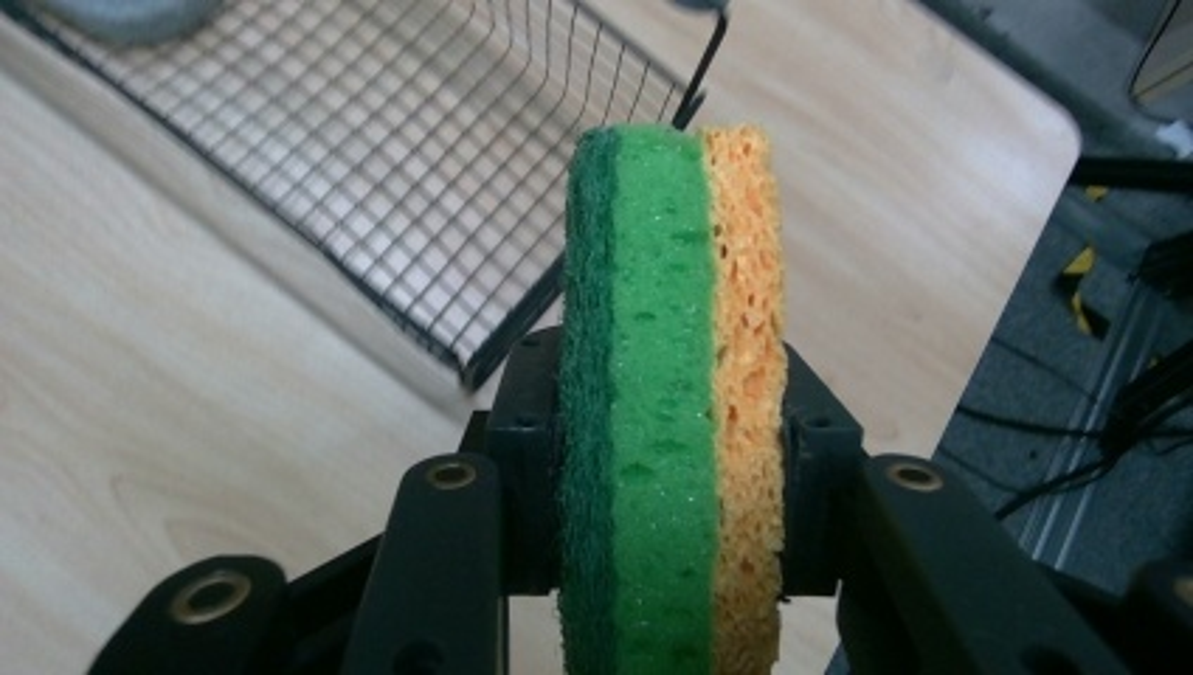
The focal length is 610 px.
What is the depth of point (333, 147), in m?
0.29
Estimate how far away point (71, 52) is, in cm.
26.0
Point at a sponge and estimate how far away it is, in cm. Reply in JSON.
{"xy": [673, 367], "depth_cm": 7.0}
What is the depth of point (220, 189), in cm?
27.7
